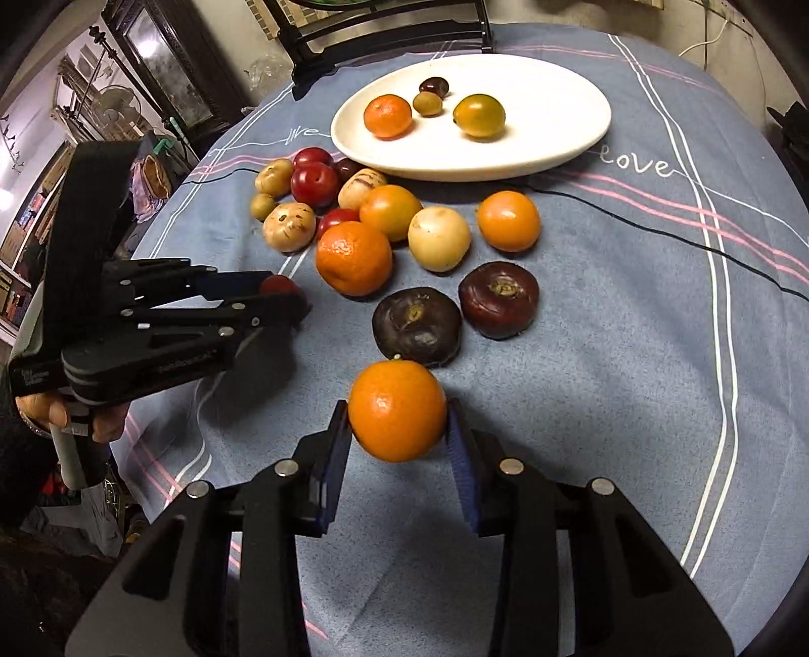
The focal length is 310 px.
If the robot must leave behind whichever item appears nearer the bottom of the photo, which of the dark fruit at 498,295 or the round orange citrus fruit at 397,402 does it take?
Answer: the dark fruit
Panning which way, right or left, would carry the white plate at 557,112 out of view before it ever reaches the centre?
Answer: left
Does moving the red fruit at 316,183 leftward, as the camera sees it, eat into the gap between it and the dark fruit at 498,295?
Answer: no
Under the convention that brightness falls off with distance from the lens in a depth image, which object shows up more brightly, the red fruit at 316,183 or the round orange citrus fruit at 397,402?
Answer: the round orange citrus fruit
